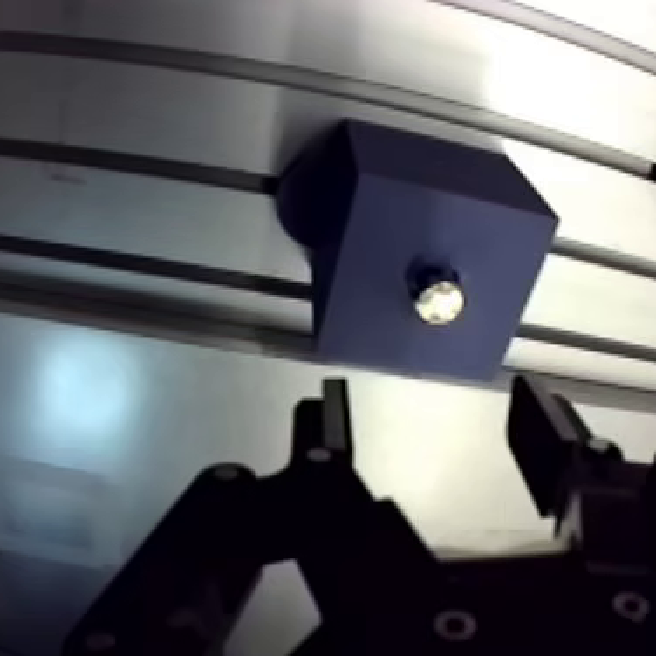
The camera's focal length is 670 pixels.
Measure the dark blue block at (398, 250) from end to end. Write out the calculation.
True size: about 9.7 cm
Opposite edges: (372, 369), (425, 136)
Apparent size = sqrt((425 - 372)^2 + (369 - 136)^2) = 239 px
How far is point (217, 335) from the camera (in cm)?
32.4
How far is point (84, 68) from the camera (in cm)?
25.6
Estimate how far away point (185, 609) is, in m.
0.095
